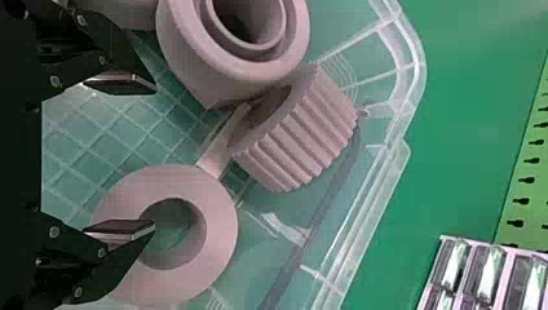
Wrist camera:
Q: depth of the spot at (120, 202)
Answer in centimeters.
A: ~18.1 cm
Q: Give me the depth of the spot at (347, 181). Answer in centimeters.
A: ~18.5 cm
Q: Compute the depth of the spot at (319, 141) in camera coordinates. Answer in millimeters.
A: ~201 mm
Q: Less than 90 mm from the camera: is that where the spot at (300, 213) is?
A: no
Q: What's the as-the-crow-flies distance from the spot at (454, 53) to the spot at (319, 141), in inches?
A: ~18.1 in
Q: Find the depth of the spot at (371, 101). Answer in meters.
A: ~0.225 m
